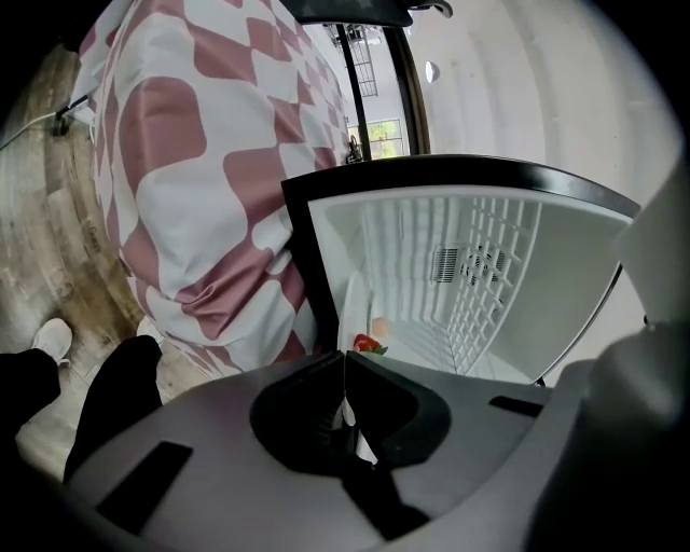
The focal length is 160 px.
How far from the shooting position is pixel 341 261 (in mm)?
168

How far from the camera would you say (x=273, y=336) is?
0.454ft

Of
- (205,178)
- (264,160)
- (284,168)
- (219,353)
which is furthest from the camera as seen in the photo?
(284,168)

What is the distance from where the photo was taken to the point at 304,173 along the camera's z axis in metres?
0.201

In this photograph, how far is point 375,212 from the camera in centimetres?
30.8

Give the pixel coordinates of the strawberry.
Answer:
(369, 343)

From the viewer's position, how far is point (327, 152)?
25.4cm

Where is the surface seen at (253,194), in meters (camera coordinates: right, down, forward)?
(-0.078, -0.069, 0.121)

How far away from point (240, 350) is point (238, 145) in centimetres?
16.6

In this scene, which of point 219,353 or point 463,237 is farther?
point 463,237

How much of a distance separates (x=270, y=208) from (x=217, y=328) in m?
0.112

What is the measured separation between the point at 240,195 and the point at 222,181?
1.9 cm

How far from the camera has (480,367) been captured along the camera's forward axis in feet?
0.892

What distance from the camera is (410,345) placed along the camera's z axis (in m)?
0.370

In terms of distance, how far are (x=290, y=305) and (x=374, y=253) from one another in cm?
24.3

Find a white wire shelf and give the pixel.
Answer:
(486, 281)

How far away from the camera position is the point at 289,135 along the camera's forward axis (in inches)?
6.27

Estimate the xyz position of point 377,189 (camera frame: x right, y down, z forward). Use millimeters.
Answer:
(24, -61, 107)

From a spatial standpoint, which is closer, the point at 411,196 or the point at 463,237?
the point at 411,196
